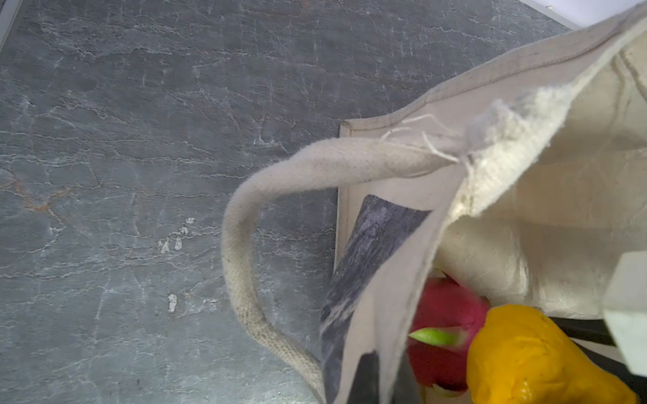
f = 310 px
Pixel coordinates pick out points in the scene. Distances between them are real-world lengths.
> What distance separates the spot at (249, 26) from the spot at (446, 39)? Tell me briefly.
roughly 0.255 m
> What distance separates the spot at (64, 100) from the spot at (469, 25)? Tell me briefly.
roughly 0.468 m
> What distance separates the spot at (520, 31) from the spot at (306, 132)? Tell me briefly.
roughly 0.378 m
> Give me the depth of the spot at (64, 100). Answer in a sentence.
That's 0.310 m.
> If I'm looking through this camera, how far away is the spot at (520, 31)? Tell me briefly.
Around 0.434 m.
> Given 0.7 m, is the spot at (469, 25) nearer the camera than that? (Y/N)
Y
